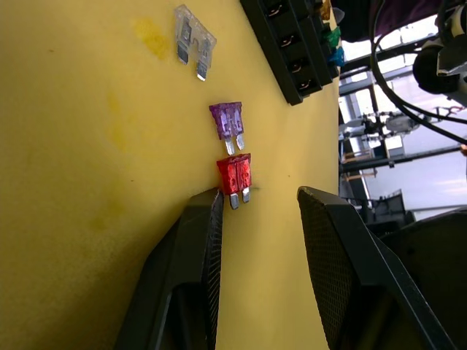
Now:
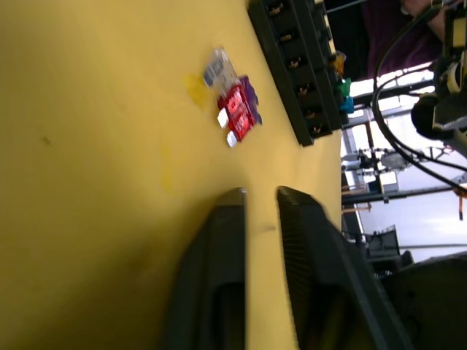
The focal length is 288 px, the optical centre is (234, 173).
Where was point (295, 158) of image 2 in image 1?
[283, 117]
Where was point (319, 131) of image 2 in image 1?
[308, 87]
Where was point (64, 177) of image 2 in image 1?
out of view
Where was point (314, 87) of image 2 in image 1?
[299, 38]
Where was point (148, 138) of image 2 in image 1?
[91, 85]
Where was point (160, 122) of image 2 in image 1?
[106, 69]
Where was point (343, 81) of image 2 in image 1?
[332, 30]
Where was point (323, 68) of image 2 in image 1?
[307, 16]
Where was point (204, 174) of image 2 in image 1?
[167, 127]
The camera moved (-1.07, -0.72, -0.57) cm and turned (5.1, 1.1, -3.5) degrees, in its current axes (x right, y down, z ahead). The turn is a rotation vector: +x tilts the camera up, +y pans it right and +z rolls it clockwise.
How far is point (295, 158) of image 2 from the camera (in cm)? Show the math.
Match in image 1: (283, 117)
Lens distortion: small
Corrected for the turn = (283, 117) rotated by (-5.1, -1.1, 3.5) degrees = (279, 146)
Parallax in x = 279 - 295 = -16 px
Pixels from centre = 279 - 234 = 45 px
Depth = (focal length * move right - pixels from centre * move ahead) / parallax = (288 * (-1.07) - 45 * (-0.57)) / (-16) = (-308.16 - (-25.65)) / (-16) = -282.51 / (-16) = 17.7 cm
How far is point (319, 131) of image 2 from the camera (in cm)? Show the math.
Match in image 1: (308, 87)
Lens distortion: small
Corrected for the turn = (308, 87) rotated by (-5.1, -1.1, 3.5) degrees = (305, 119)
Parallax in x = 305 - 319 = -14 px
Pixels from centre = 305 - 234 = 71 px
Depth = (focal length * move right - pixels from centre * move ahead) / parallax = (288 * (-1.07) - 71 * (-0.57)) / (-14) = (-308.16 - (-40.47)) / (-14) = -267.69 / (-14) = 19.1 cm
